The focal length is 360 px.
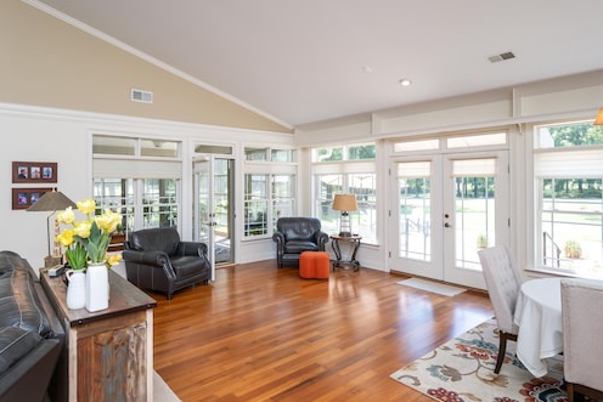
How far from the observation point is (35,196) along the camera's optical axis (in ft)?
14.6

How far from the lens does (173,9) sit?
408cm

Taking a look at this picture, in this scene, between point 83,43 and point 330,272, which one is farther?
point 330,272

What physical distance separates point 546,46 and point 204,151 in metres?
4.97

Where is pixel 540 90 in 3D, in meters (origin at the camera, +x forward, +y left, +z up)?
(4.70, -2.94, 1.38)

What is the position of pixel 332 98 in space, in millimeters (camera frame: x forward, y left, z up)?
(6018, -495, 1716)

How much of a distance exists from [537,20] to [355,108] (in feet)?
10.00

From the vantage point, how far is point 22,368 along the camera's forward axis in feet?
4.42

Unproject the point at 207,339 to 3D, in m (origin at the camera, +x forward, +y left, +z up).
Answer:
(3.52, 0.94, -1.36)

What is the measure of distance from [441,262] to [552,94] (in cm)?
270

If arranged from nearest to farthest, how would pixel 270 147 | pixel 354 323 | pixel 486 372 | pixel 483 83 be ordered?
1. pixel 486 372
2. pixel 354 323
3. pixel 483 83
4. pixel 270 147

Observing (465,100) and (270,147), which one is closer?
(465,100)

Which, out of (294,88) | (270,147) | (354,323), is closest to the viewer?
(354,323)

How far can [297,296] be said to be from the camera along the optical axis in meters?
4.92

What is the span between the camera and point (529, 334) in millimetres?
2714

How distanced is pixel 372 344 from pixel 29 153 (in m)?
4.79

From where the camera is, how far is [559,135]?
4712 millimetres

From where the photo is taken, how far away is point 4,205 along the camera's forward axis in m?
4.26

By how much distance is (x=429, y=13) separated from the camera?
357 cm

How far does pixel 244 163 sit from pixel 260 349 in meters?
4.13

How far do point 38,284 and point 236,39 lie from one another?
3.58 m

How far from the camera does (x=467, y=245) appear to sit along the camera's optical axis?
555cm

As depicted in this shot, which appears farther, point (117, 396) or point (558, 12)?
point (558, 12)
